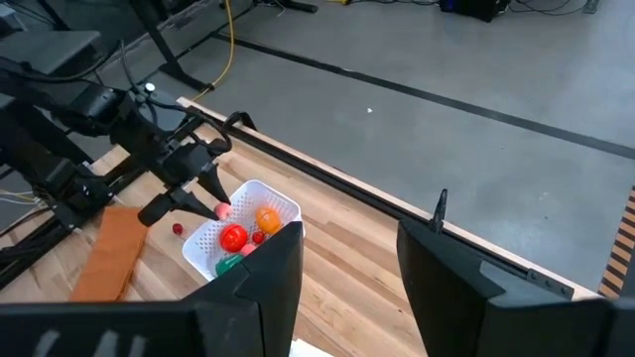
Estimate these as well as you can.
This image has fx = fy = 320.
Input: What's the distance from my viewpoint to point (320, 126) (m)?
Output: 2.143 meters
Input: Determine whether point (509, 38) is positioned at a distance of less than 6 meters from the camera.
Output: yes
